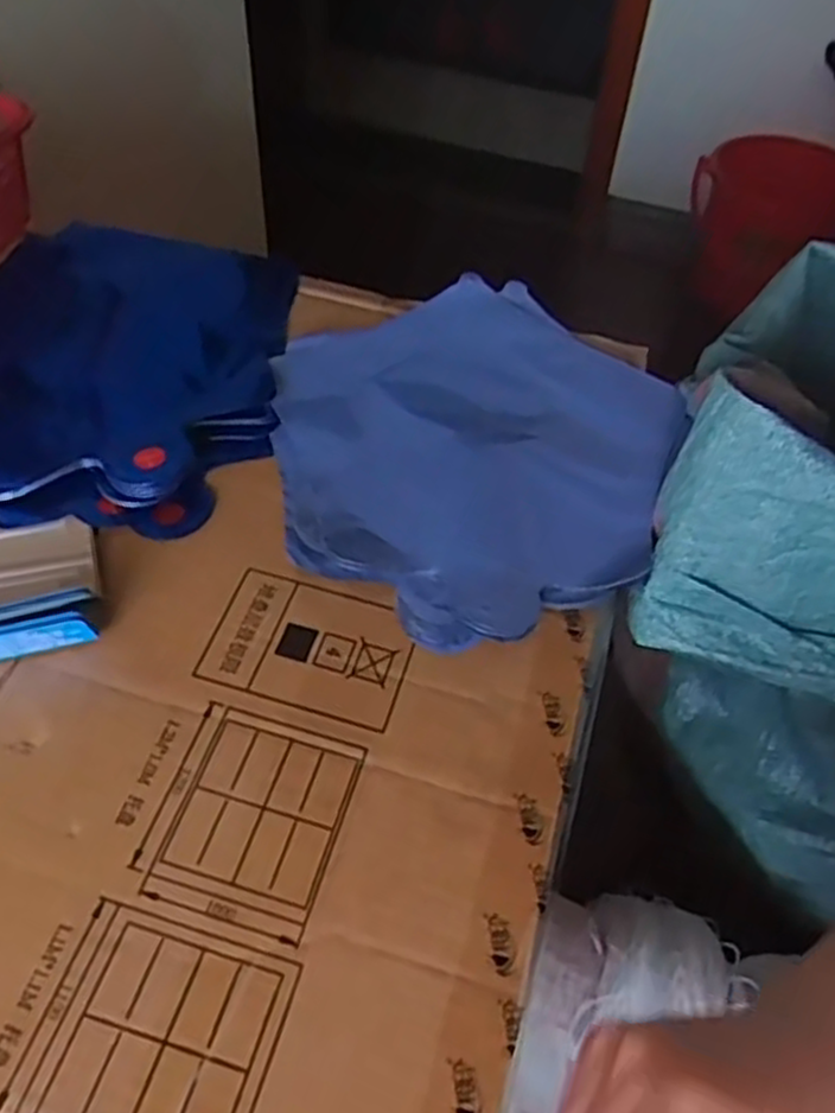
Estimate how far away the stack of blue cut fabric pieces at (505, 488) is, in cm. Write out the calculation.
Opposite edges: (272, 438), (685, 438)
Real span ≈ 22.9 cm
Apparent span = 685 - 272 = 413 px
Focal length ≈ 890 px
Depth = focal length · real span / apparent span = 890 · 22.9 / 413 = 49.3 cm
